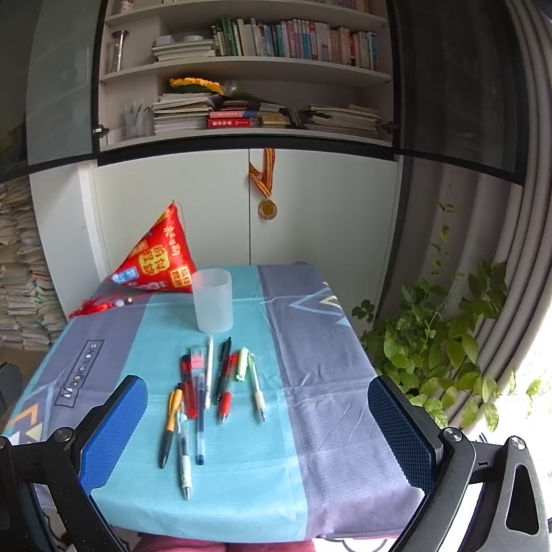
[request] Moving the leafy plant at (427, 350) away from the photo's centre by pushing: which side is the pusher on, left or right? Format: JSON
[reply] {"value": "left"}
[request] From the camera's view, does putting your hand on the right side of the frosted plastic cup at (203, 279) and pushing move the frosted plastic cup at (203, 279) toward the leafy plant at (427, 350)? Format: JSON
[reply] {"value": "no"}
